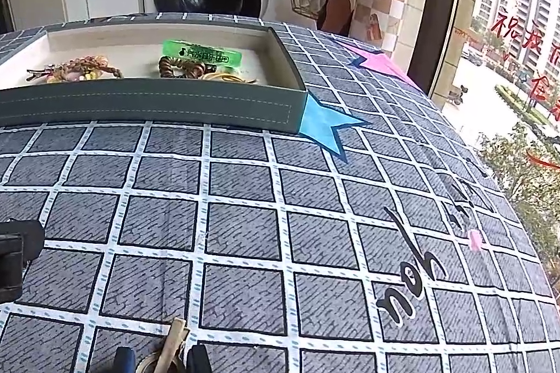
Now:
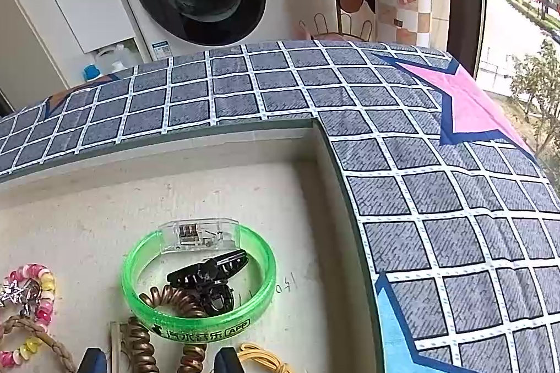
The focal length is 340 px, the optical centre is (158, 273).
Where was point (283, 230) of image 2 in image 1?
[245, 64]
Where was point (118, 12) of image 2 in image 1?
[132, 3]
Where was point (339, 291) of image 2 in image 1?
[274, 79]
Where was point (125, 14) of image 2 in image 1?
[137, 5]
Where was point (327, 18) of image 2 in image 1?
hidden
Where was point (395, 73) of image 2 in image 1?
[330, 45]
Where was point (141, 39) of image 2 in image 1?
hidden
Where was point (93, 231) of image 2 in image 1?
[132, 54]
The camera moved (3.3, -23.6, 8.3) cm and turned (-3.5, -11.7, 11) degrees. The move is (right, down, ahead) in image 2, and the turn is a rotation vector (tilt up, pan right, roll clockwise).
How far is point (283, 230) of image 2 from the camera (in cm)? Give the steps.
Match in image 1: (245, 64)
Lens distortion: too large to triangulate
Depth ≈ 18.5 cm
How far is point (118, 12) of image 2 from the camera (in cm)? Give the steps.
Match in image 1: (132, 3)
Lens distortion: too large to triangulate
Depth ≈ 102.8 cm
